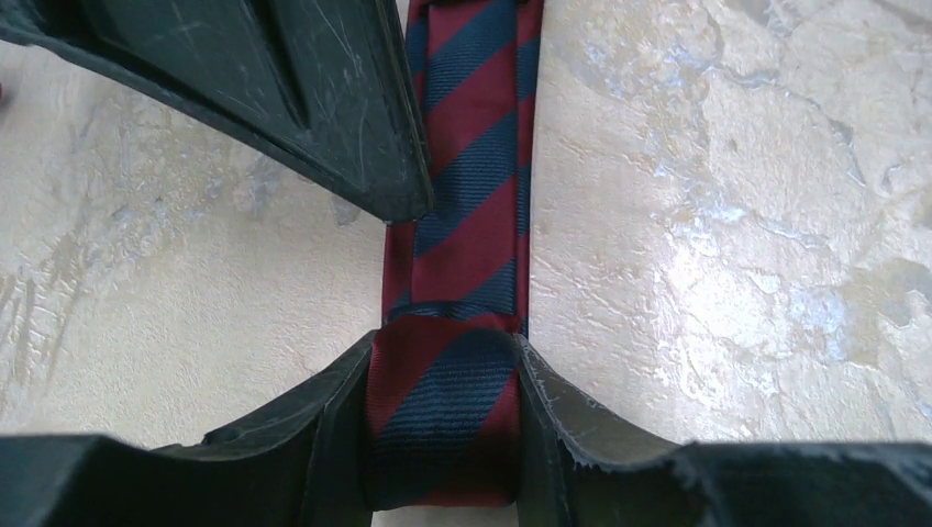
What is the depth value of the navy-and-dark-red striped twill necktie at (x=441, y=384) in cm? Estimated at 11.2 centimeters.
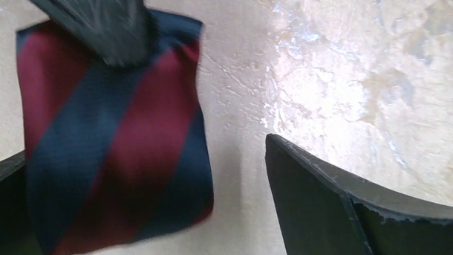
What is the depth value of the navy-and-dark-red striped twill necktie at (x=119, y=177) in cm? Estimated at 8.8 centimeters.
